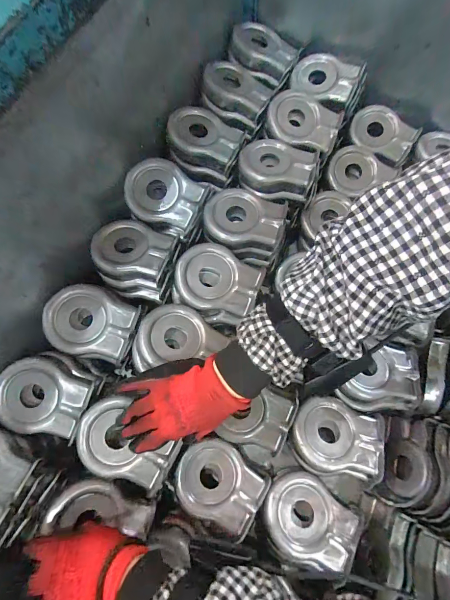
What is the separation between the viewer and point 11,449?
38.2cm

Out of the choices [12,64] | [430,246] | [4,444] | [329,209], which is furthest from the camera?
[329,209]

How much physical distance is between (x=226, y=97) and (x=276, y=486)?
613 millimetres

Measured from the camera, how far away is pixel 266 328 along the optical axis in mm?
296

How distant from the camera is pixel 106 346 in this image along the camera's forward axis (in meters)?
0.440

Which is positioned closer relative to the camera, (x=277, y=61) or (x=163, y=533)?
(x=163, y=533)

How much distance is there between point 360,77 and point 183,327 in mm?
523

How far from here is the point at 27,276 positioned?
15.50 inches

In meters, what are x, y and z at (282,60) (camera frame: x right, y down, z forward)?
(0.104, -0.432, 0.565)

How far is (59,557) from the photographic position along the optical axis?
312mm

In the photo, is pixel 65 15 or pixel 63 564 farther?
pixel 63 564

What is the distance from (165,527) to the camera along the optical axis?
428mm

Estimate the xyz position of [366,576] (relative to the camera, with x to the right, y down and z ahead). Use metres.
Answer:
(0.185, 0.361, 0.409)

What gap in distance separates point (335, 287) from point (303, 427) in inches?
10.66

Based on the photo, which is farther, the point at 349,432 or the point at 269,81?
the point at 269,81

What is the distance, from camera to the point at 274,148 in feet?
1.675

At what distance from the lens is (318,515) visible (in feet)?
1.382

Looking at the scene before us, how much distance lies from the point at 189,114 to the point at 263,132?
0.417ft

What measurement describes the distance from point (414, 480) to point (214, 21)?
83.7 cm

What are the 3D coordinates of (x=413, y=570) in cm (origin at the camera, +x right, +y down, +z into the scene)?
(22.6, 32.3, 37.5)

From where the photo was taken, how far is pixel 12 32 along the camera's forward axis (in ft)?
0.772

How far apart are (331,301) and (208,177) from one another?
0.361 metres

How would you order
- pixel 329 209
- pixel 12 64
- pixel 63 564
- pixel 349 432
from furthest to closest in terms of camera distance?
pixel 329 209 > pixel 349 432 > pixel 63 564 > pixel 12 64
